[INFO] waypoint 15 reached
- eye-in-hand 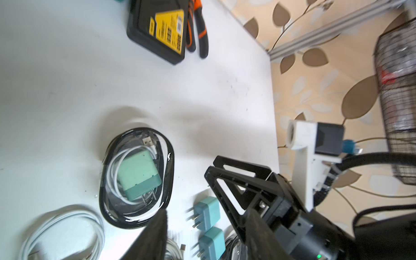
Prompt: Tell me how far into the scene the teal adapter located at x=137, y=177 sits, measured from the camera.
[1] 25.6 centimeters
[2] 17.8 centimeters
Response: 2

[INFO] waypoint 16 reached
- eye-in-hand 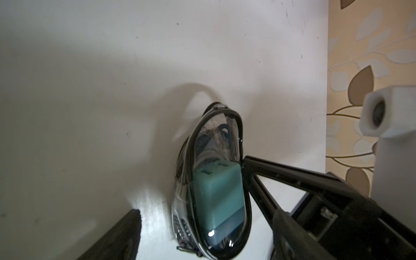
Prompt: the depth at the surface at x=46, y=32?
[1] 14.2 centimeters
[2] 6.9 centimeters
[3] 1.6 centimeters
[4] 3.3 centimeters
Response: 2

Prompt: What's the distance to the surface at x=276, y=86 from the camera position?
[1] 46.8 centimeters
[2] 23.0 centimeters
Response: 2

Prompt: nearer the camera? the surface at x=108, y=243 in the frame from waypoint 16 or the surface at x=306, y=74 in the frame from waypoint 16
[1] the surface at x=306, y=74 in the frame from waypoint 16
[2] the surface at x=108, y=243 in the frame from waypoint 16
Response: 2

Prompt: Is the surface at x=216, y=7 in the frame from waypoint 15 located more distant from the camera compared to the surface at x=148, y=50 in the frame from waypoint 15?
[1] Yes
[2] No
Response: 1

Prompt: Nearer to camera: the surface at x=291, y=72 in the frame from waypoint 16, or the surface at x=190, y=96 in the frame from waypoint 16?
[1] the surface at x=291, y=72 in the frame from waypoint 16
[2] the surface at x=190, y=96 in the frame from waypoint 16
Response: 2

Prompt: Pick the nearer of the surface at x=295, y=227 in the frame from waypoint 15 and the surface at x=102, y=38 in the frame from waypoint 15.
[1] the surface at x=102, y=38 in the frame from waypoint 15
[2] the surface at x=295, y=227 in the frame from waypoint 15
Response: 2

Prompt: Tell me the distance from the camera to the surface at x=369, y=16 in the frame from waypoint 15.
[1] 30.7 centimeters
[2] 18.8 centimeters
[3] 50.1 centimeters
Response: 3

